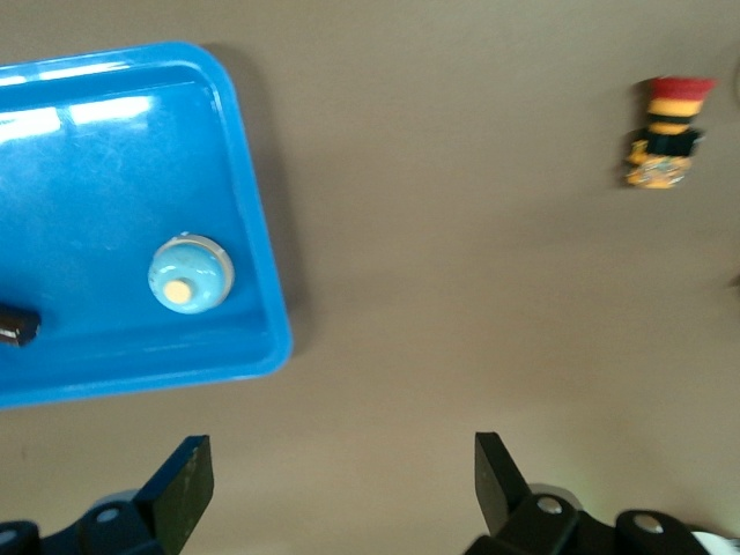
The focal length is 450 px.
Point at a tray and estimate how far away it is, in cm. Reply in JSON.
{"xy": [117, 150], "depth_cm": 34.1}
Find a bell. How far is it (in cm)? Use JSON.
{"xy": [190, 274], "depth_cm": 34.3}
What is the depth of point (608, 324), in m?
0.41
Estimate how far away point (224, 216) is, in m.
0.36
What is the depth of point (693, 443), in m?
0.47
